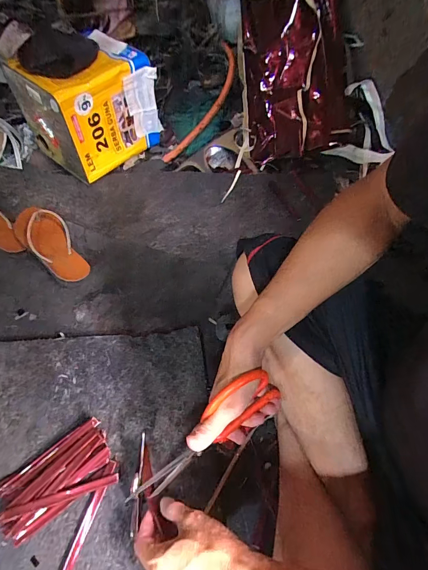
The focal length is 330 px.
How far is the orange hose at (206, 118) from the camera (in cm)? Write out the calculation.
Opposite edges: (229, 46), (168, 163)
Physical span ≈ 36.4 cm
Apparent span = √((229 - 168)² + (163 - 46)²) = 132 px
Depth = focal length × physical span / apparent span = 330 × 36.4 / 132 = 91.0 cm
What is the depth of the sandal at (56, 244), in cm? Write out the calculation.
Opposite edges: (22, 211), (87, 276)
Physical span ≈ 20.1 cm
Apparent span = √((87 - 22)² + (276 - 211)²) = 92 px
Depth = focal length × physical span / apparent span = 330 × 20.1 / 92 = 72.1 cm
